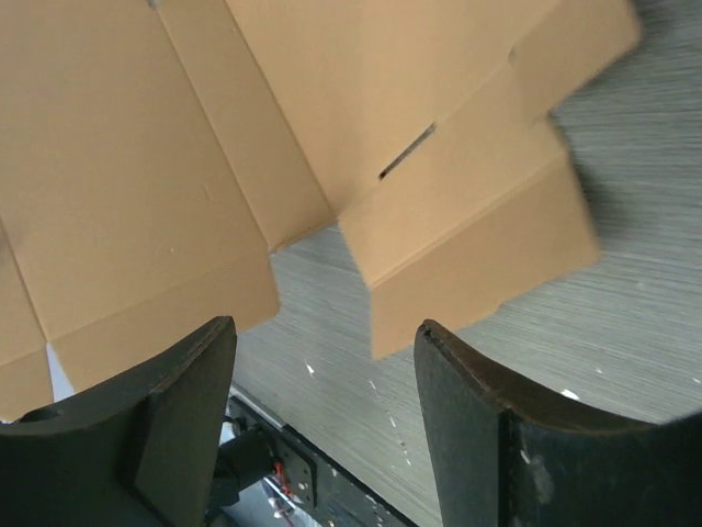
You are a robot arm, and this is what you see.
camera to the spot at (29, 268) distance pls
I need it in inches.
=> 13.3 inches
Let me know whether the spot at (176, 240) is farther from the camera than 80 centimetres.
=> no
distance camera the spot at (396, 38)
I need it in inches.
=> 11.9 inches
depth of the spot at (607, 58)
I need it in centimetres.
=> 21.6 centimetres
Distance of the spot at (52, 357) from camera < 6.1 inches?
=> no
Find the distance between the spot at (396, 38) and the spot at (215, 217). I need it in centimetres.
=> 18.9 centimetres
